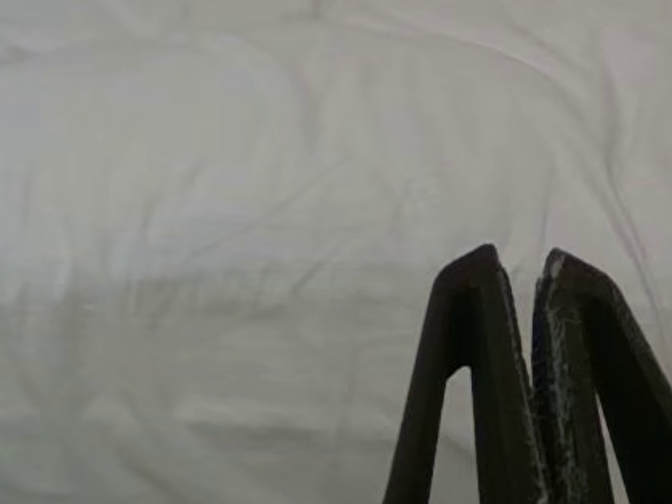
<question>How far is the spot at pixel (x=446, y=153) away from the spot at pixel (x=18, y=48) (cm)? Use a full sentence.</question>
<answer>distance from the spot at pixel (x=446, y=153) to the spot at pixel (x=18, y=48) is roughly 22.9 centimeters</answer>
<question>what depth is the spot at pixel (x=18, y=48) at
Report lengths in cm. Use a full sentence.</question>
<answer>Along the camera's viewing axis, the spot at pixel (x=18, y=48) is 52.5 centimeters out.</answer>
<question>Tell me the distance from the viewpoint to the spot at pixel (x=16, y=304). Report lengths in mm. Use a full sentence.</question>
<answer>Looking through the camera, the spot at pixel (x=16, y=304) is about 419 millimeters away.</answer>
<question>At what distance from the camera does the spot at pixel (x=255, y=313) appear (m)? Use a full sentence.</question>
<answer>Seen from the camera, the spot at pixel (x=255, y=313) lies at a depth of 0.408 meters.</answer>
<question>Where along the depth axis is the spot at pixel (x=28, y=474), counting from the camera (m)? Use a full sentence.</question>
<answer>The range from the camera to the spot at pixel (x=28, y=474) is 0.443 meters.</answer>
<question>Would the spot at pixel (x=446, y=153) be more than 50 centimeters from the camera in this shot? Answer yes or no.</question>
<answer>no</answer>
